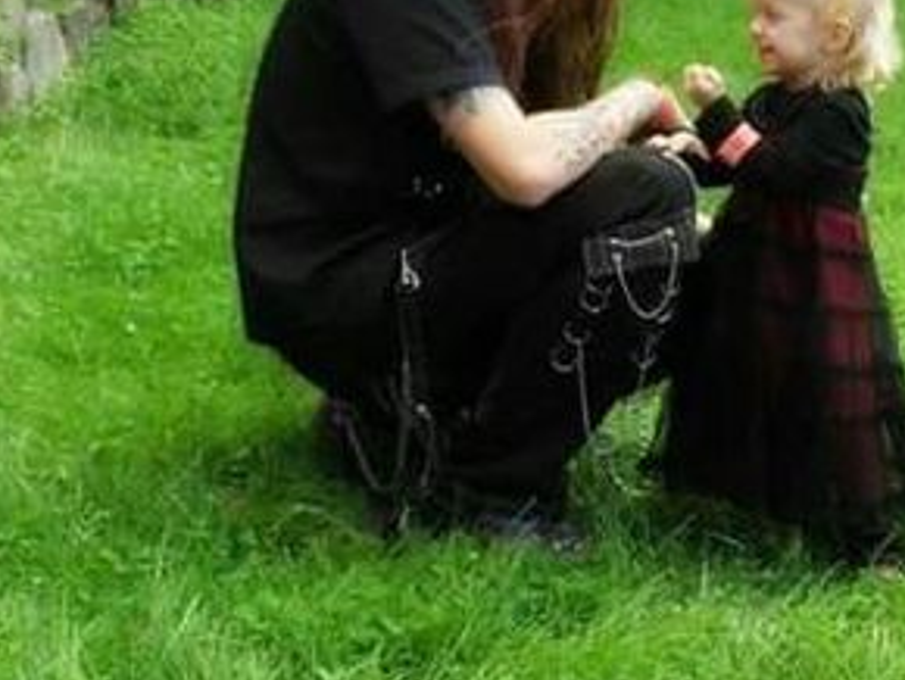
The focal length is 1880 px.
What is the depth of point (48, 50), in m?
5.75
